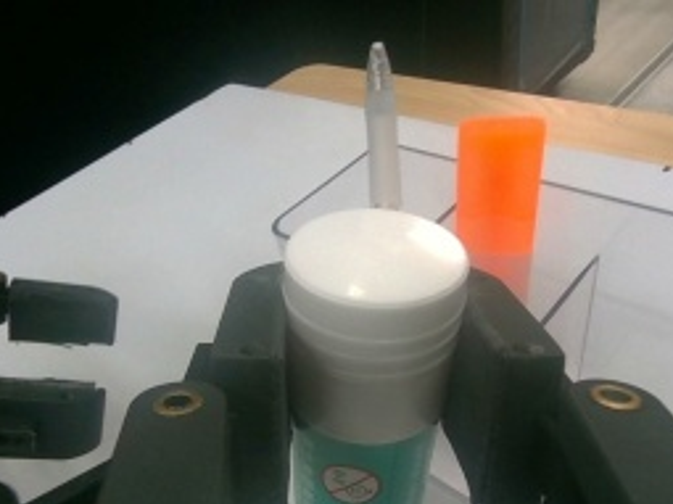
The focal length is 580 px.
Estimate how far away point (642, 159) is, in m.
0.382
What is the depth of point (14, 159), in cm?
75.7
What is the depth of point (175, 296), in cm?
33.8
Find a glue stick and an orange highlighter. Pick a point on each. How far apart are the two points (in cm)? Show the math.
Glue stick: pixel (373, 262), depth ≈ 8.6 cm
Orange highlighter: pixel (497, 138), depth ≈ 16.0 cm
Offset in the image plane ≈ 5.9 cm
Depth offset = 16.0 - 8.6 = 7.4 cm
Total distance = √(offset in the image plane² + depth offset²) = √(5.9² + 7.4²) = 9.5 cm
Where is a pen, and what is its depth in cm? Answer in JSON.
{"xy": [378, 77], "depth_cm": 19.7}
